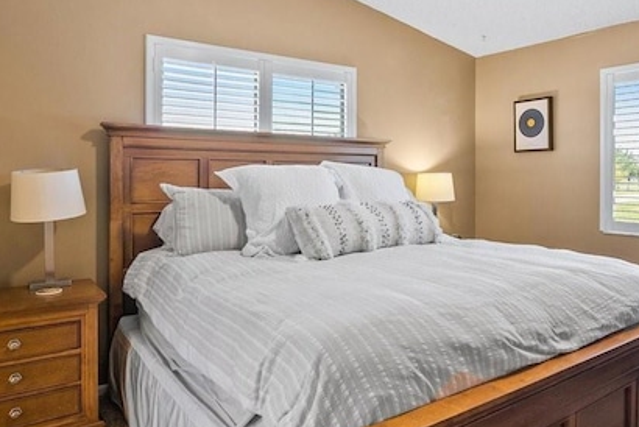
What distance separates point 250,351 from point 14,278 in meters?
1.90

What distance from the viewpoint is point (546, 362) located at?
1.73 meters

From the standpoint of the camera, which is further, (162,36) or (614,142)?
(614,142)

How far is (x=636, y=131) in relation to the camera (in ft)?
11.6

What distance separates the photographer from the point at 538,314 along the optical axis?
1.78 metres

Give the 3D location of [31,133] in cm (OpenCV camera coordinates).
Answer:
(-153, -44, 282)

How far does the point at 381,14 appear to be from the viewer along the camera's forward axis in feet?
13.2

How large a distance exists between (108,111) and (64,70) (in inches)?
12.1

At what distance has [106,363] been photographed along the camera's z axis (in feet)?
10.1

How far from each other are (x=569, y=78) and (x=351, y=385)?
3545 millimetres

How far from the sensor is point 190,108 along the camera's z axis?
10.7ft

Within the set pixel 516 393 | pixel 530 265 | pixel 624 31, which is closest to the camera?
pixel 516 393

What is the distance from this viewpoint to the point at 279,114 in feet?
11.8

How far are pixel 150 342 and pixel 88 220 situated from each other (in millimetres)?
911

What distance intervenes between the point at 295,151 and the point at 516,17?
78.0 inches

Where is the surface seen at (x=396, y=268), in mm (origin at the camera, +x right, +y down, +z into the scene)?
(328, 228, 2186)

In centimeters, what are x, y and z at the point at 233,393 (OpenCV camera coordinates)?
(-25, 53, 159)

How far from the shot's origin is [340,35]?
12.6 ft

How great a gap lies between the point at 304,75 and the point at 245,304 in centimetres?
233

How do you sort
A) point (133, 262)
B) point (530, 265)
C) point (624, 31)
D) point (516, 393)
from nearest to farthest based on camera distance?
1. point (516, 393)
2. point (530, 265)
3. point (133, 262)
4. point (624, 31)

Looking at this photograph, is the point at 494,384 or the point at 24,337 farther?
the point at 24,337

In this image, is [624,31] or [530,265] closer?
[530,265]

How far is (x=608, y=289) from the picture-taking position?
204cm
